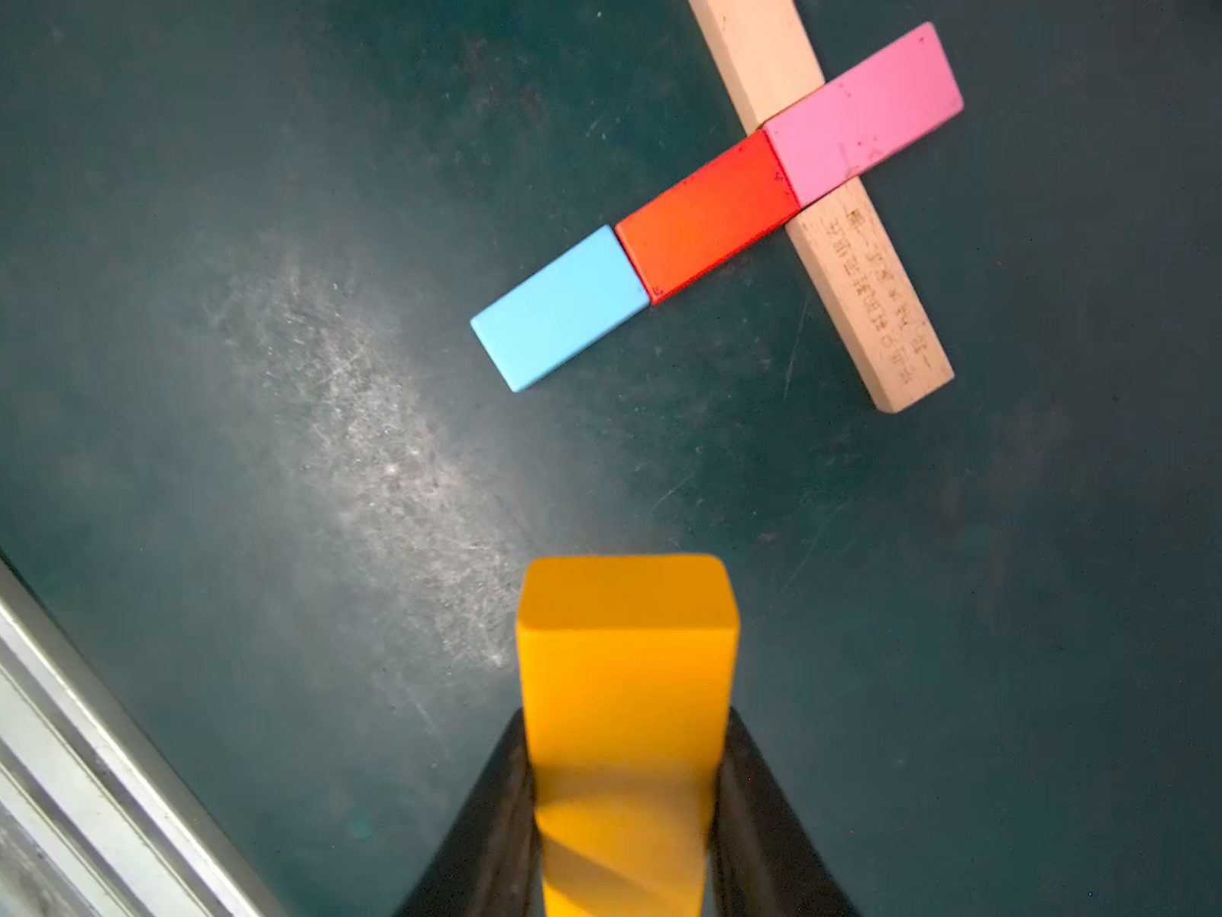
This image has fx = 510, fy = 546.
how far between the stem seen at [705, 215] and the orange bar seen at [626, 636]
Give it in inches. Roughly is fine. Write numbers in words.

Six inches

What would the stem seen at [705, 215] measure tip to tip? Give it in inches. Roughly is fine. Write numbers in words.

Two inches

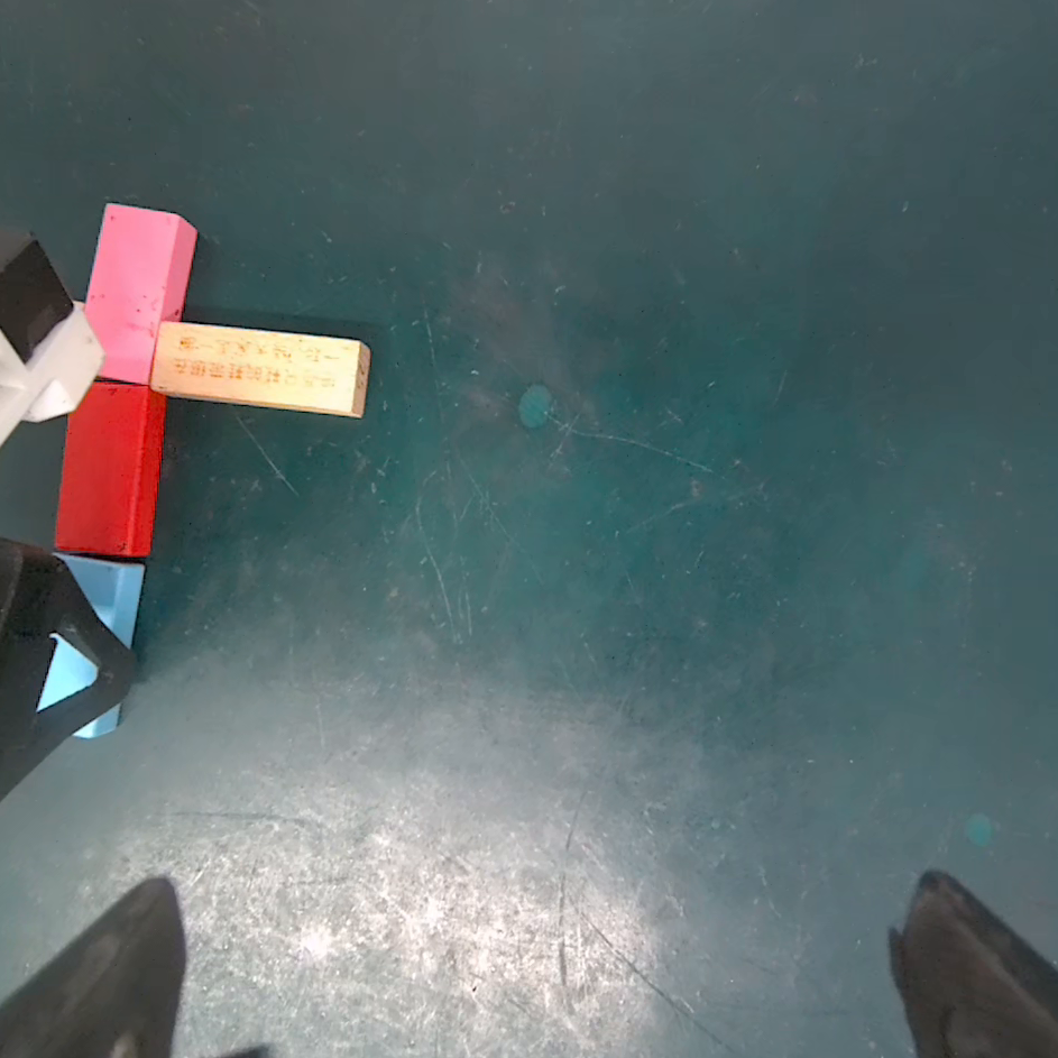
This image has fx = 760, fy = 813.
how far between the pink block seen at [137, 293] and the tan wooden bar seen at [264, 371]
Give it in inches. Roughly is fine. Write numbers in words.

Two inches

